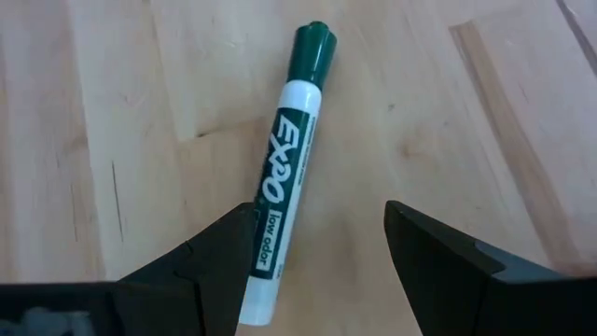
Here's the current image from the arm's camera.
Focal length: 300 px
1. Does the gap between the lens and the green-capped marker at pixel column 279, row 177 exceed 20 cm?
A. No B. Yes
A.
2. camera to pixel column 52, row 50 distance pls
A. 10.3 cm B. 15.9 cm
B.
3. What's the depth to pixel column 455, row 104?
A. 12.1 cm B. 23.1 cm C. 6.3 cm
A.
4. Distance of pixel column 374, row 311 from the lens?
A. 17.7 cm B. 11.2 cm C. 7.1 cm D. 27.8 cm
B.
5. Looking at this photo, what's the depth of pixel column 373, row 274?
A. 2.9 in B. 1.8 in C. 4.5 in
C.
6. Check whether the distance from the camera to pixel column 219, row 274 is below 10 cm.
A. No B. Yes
B.
